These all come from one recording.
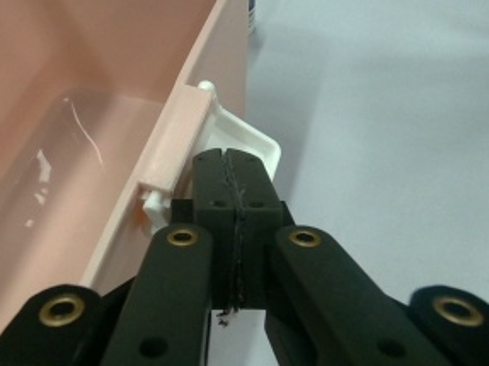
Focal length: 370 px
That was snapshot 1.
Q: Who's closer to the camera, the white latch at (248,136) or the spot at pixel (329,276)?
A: The spot at pixel (329,276)
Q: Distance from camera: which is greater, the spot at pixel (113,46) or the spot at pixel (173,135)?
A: The spot at pixel (113,46)
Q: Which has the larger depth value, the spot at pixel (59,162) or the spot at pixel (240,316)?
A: The spot at pixel (59,162)
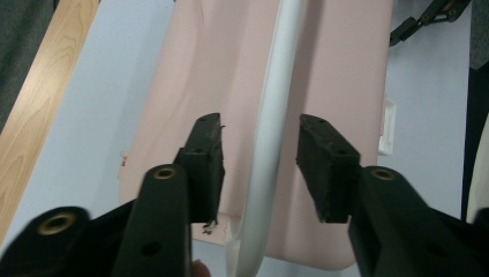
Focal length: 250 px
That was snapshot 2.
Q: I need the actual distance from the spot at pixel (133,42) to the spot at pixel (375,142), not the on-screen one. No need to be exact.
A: 33 cm
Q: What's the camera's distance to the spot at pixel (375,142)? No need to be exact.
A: 14 cm
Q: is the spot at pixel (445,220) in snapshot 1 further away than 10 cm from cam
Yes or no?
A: Yes
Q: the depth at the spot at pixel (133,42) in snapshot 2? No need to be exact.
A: 34 cm
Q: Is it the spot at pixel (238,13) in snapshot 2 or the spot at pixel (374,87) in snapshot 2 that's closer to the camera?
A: The spot at pixel (374,87) in snapshot 2
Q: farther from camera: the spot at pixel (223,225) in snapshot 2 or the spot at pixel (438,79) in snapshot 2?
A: The spot at pixel (438,79) in snapshot 2
